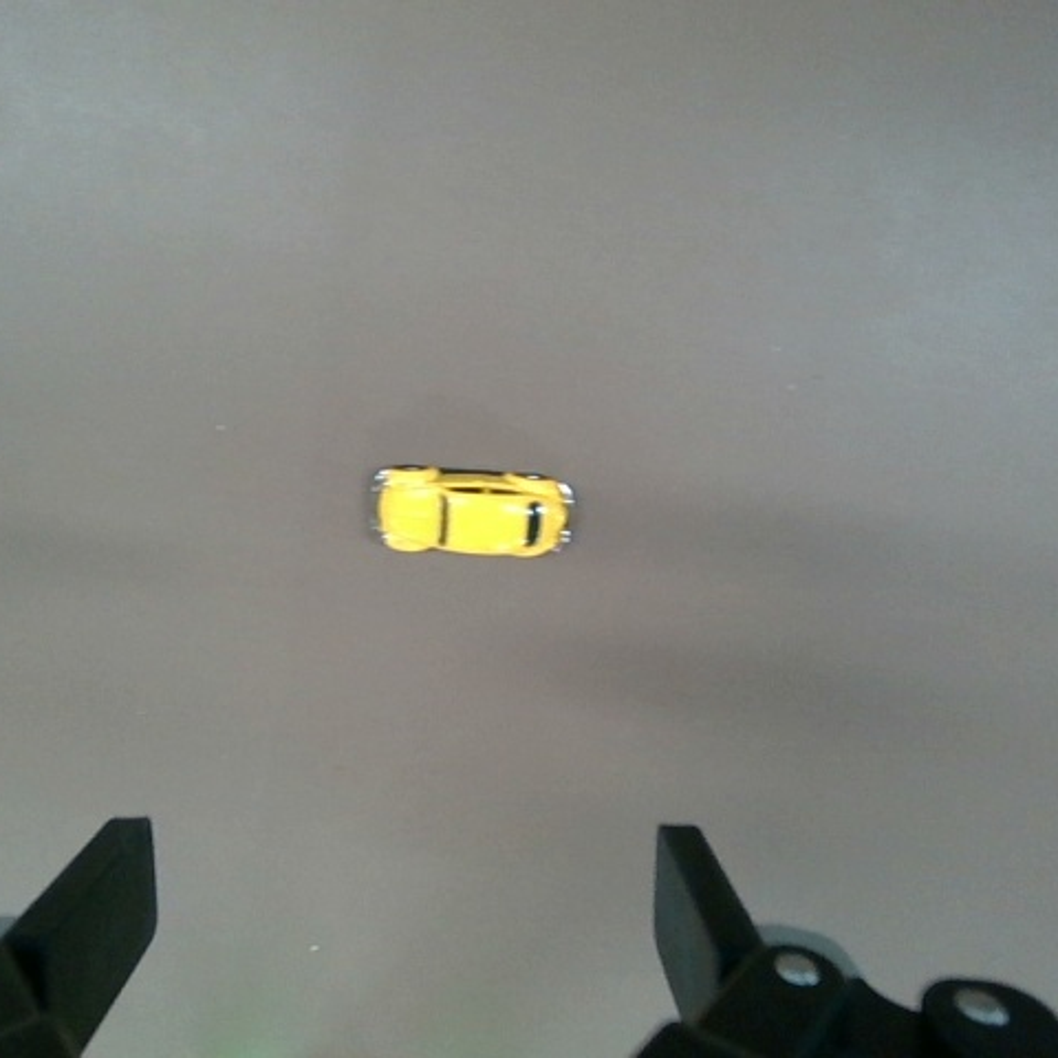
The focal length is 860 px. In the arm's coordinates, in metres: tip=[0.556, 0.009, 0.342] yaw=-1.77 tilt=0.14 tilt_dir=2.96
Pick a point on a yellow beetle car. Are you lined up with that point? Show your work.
Yellow beetle car: at (430, 508)
Going straight down, the gripper lands at: (441, 498)
Offset right in the picture ≈ -0.005 m
Offset up in the picture ≈ -0.005 m
Picture right, in the arm's axes = (cos(yaw), sin(yaw)) = (cos(-1.77), sin(-1.77)) = (-0.198, -0.980)
Picture up, in the arm's axes = (-sin(yaw), cos(yaw)) = (0.980, -0.198)
Move = offset right * picture right + offset up * picture up = -0.005 * (-0.198, -0.980) + (-0.005) * (0.980, -0.198) = (-0.004, 0.006) m
Goal = tip + move = (0.556, 0.009) + (-0.004, 0.006) = (0.552, 0.015) m
Distance to move = sqrt((-0.004)^2 + 0.006^2) = 0.007 m
Lined up (within 0.02 m)? 0.007 < 0.02, so yes
